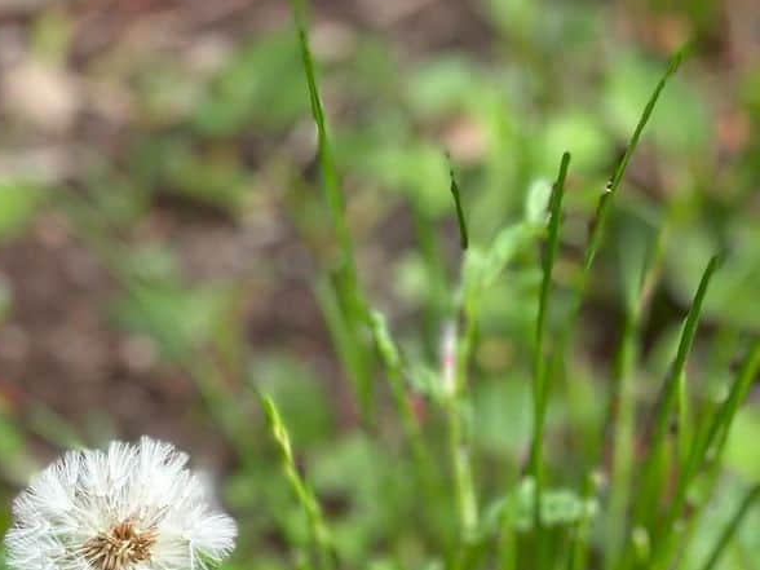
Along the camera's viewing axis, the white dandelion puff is 47.4 centimeters out.
